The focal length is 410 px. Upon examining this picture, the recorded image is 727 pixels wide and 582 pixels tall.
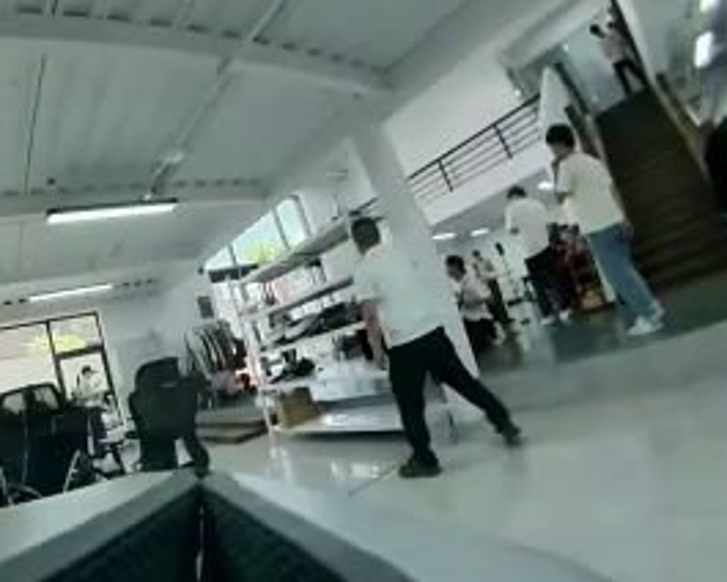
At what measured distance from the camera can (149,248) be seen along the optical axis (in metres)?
4.388

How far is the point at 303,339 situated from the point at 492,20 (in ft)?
9.967

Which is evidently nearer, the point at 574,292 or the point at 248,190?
the point at 248,190

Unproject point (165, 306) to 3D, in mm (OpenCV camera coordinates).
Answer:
(-2461, 211, 4823)

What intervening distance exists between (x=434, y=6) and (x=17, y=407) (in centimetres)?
360.4

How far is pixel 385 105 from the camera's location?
3.420 meters

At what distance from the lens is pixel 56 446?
1.440 meters

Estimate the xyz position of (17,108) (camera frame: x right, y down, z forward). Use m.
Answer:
(-2.011, -1.159, 1.771)

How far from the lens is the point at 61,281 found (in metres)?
3.885

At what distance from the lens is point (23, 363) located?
367.6 centimetres

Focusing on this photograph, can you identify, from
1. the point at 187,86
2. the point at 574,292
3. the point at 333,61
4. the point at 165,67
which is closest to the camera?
the point at 165,67

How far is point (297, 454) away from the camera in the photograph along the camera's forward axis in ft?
12.165

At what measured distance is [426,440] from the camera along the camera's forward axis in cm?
260.0

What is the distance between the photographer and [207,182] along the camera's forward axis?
3971mm

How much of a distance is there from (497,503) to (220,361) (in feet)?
12.087

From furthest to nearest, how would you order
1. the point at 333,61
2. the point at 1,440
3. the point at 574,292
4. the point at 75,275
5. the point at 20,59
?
the point at 574,292 → the point at 75,275 → the point at 333,61 → the point at 20,59 → the point at 1,440

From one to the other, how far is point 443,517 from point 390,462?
1007mm

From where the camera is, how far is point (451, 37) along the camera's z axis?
2952 millimetres

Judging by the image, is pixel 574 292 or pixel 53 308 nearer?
pixel 53 308

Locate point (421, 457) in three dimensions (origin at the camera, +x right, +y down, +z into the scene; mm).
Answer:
(388, 1007, 2585)

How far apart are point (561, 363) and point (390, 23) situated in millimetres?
2644

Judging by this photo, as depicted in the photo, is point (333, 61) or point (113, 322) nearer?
point (333, 61)

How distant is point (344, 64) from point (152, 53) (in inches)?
62.88
